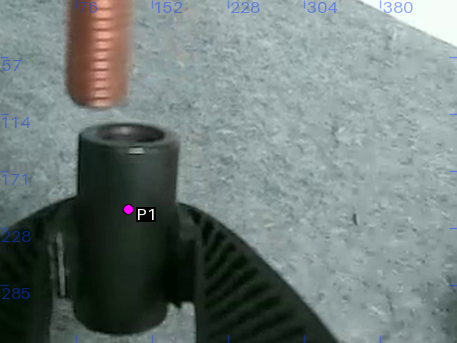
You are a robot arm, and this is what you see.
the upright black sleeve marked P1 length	0.042 m
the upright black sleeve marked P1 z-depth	0.117 m
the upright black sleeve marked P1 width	0.020 m
